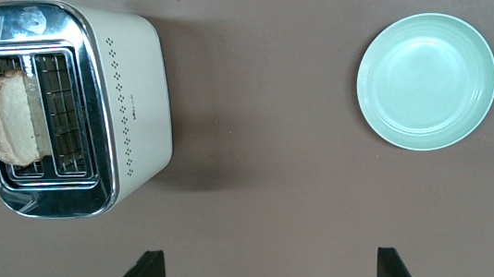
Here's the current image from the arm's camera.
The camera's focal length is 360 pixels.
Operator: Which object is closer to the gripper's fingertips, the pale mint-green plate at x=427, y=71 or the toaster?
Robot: toaster
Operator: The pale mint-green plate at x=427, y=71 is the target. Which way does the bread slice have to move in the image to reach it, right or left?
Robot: right
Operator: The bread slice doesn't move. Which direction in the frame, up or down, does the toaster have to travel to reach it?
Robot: down
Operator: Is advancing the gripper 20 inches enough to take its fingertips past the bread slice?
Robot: yes
